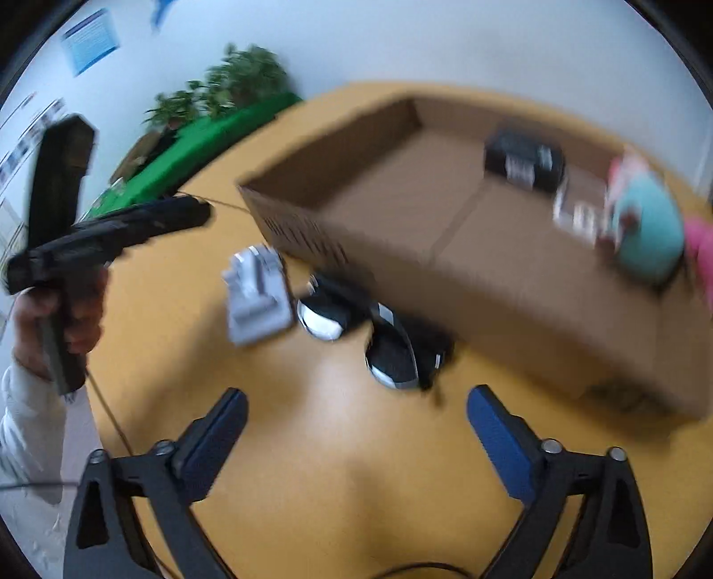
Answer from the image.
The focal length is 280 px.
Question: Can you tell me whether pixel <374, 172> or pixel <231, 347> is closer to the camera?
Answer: pixel <231, 347>

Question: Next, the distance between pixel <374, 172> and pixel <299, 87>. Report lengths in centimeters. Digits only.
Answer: 103.6

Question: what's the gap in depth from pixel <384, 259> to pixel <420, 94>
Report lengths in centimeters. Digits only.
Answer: 16.9

